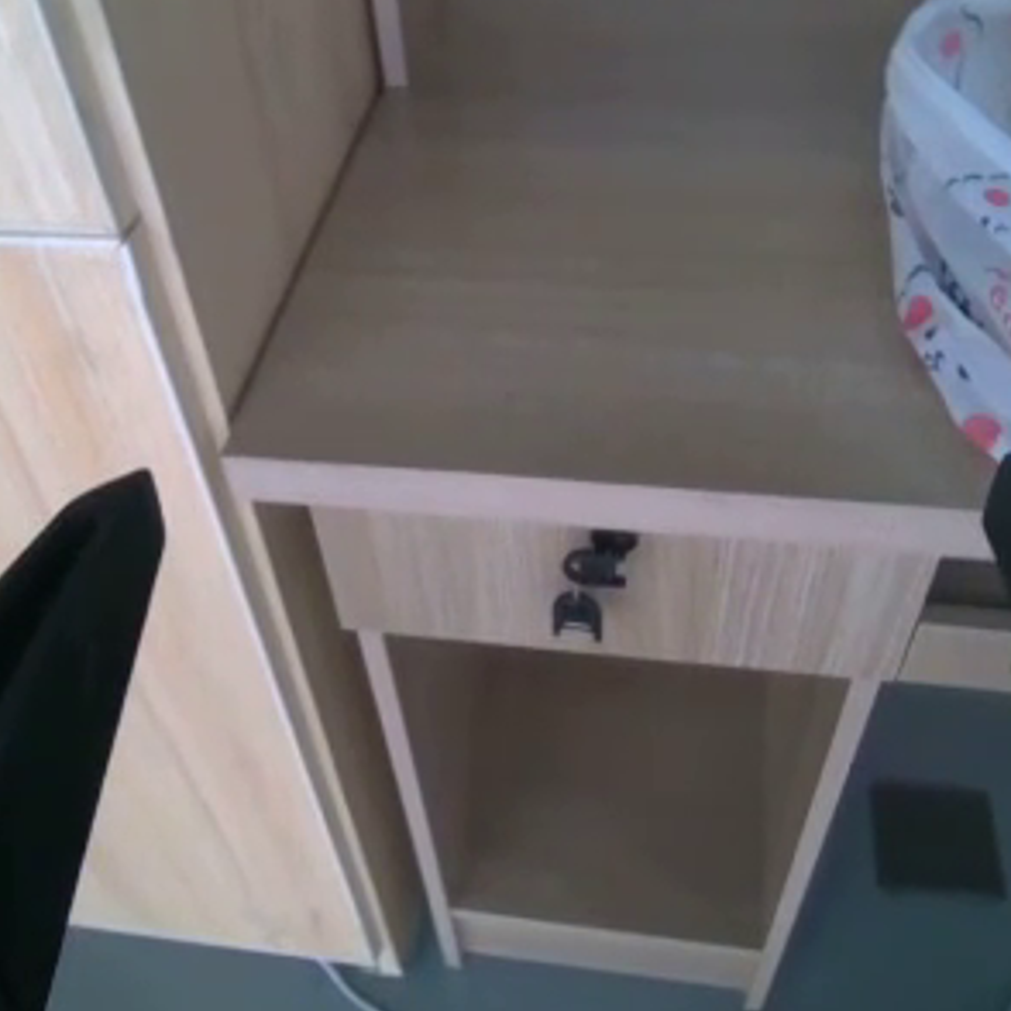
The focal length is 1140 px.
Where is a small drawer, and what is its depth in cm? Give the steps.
Position in the image: (727, 600)
Opposite edges: (326, 568), (912, 619)
Apparent size = sqrt((912 - 326)^2 + (619 - 568)^2) = 588 px
Real size ≈ 25.6 cm
Distance = focal length * real size / apparent size = 1140 * 25.6 / 588 = 49.6 cm
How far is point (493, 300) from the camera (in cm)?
51.2
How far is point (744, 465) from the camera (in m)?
0.437
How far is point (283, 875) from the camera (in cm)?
76.6
